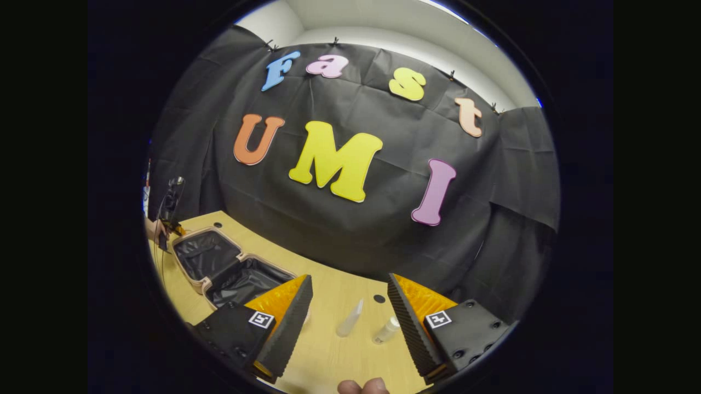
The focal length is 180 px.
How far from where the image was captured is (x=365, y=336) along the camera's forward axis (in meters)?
0.46

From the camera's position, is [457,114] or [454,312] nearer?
[454,312]

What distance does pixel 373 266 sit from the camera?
89.3 centimetres

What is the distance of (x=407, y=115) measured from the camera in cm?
70.1

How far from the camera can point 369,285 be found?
0.78m

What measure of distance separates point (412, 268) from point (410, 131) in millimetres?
781

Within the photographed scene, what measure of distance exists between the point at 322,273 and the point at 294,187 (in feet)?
1.52

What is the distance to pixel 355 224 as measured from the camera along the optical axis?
0.83m

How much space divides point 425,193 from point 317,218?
0.52 metres

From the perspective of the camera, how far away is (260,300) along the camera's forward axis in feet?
0.31

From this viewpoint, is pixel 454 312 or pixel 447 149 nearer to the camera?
pixel 454 312

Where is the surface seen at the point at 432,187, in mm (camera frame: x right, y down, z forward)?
(384, -138, 756)

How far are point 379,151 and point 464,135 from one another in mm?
455

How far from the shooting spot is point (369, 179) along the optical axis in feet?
2.59

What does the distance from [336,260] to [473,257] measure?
778mm

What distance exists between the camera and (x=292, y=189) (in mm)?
802

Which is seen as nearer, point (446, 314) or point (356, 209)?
point (446, 314)

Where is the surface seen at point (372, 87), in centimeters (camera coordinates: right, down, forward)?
(11.8, -70.0, 66.9)

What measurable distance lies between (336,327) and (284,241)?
58.9 cm

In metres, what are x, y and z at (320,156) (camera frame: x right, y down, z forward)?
(-0.127, -0.290, 0.764)

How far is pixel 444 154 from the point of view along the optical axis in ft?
2.36
